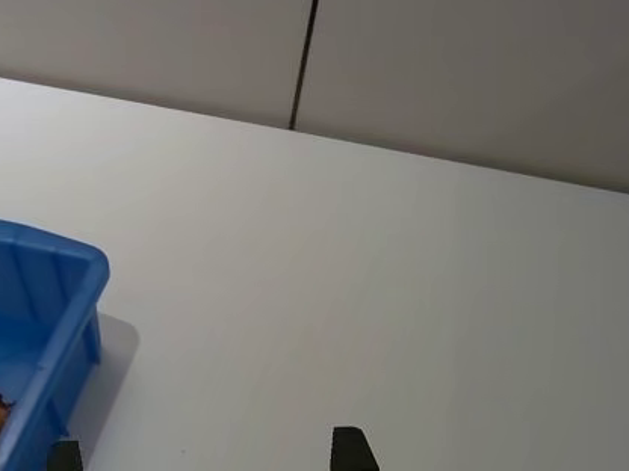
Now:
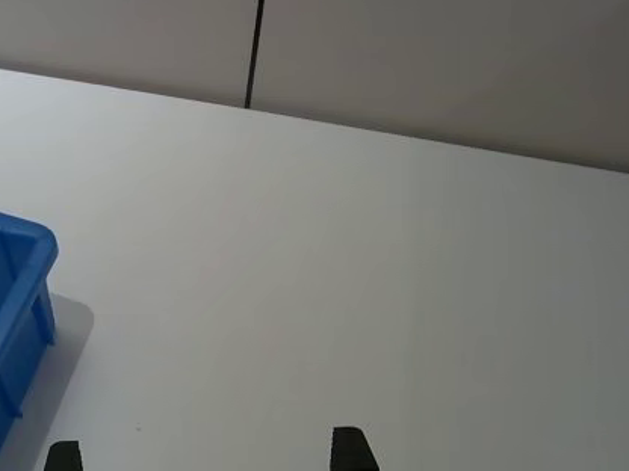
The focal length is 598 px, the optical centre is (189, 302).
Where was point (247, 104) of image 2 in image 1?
[292, 126]
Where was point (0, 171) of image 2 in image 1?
[49, 188]
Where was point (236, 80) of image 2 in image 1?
[282, 102]
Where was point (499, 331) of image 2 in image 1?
[550, 363]
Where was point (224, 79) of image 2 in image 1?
[271, 100]
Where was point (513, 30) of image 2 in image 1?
[568, 57]
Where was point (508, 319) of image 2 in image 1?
[560, 351]
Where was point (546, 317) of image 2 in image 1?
[600, 350]
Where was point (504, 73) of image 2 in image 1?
[557, 99]
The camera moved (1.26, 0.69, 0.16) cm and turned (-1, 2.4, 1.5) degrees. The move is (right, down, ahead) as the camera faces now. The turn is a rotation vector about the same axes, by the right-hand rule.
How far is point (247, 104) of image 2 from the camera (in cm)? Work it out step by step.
Match in image 1: (292, 126)
Lens distortion: small
Corrected for the turn = (292, 126) rotated by (1, -2.4, -1.5) degrees = (262, 113)
Parallax in x = 262 - 247 = 15 px
Pixels from centre = 262 - 189 = 73 px
Depth = (focal length * move right - pixels from centre * move ahead) / parallax = (598 * 1.26 - 73 * 0.16) / 15 = (753.48 - 11.68) / 15 = 741.8 / 15 = 49.5 cm
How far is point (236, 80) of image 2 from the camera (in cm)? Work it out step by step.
Match in image 1: (282, 102)
Lens distortion: small
Corrected for the turn = (282, 102) rotated by (1, -2.4, -1.5) degrees = (252, 89)
Parallax in x = 252 - 236 = 16 px
Pixels from centre = 252 - 189 = 63 px
Depth = (focal length * move right - pixels from centre * move ahead) / parallax = (598 * 1.26 - 63 * 0.16) / 16 = (753.48 - 10.08) / 16 = 743.4 / 16 = 46.5 cm
